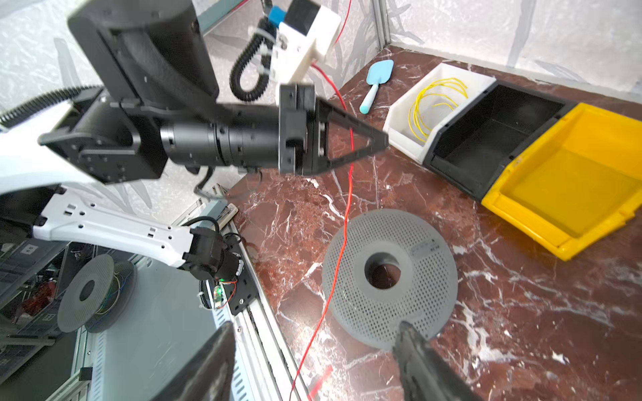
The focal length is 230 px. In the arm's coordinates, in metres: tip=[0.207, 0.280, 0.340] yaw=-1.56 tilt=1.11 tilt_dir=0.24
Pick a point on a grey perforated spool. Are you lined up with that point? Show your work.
Grey perforated spool: pixel (368, 309)
Going straight down, the gripper lands at: (401, 354)
Offset right in the picture ≈ -0.027 m
Offset up in the picture ≈ 0.052 m
Picture right, in the arm's axes = (cos(yaw), sin(yaw)) = (cos(-1.56), sin(-1.56)) = (0.011, -1.000)
Picture up, in the arm's axes = (-sin(yaw), cos(yaw)) = (1.000, 0.011)
Move = offset right * picture right + offset up * picture up = -0.027 * (0.011, -1.000) + 0.052 * (1.000, 0.011) = (0.052, 0.028) m
New position = tip + move = (0.207, 0.280) + (0.052, 0.028) = (0.259, 0.308) m
Distance to move = sqrt(0.052^2 + 0.028^2) = 0.059 m
Lined up (within 0.02 m)? 0.059 >= 0.02, so no
